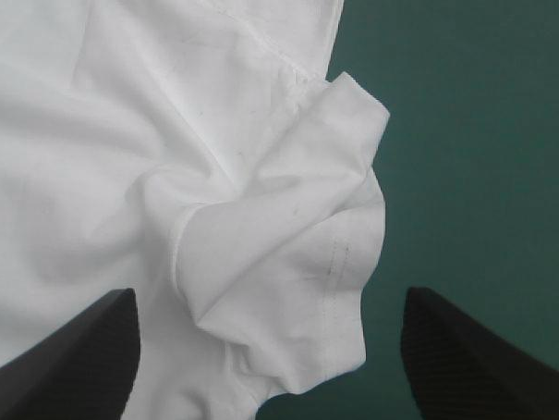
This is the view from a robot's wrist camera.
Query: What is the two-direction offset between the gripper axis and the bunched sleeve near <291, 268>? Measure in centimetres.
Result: 1.2 right / 3.6 down
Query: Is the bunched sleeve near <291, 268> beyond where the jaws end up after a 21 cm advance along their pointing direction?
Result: nope
